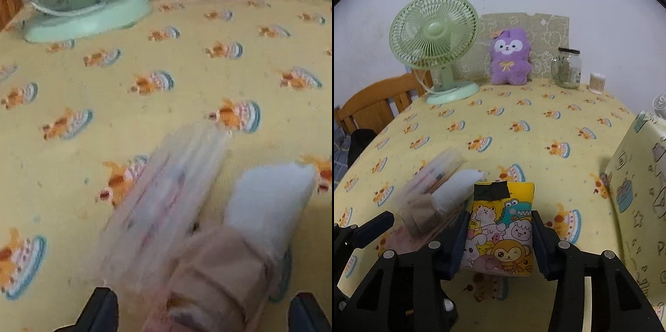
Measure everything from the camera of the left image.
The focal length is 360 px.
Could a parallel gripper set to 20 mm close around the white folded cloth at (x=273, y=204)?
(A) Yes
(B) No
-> B
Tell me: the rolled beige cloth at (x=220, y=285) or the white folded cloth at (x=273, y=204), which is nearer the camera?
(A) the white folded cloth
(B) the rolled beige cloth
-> B
